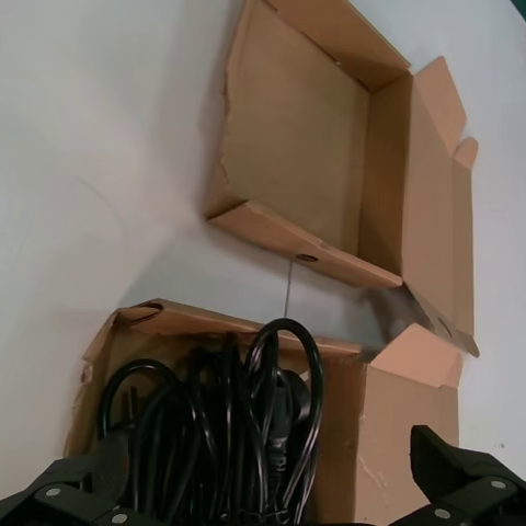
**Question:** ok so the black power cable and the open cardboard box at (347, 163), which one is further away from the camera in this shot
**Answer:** the open cardboard box

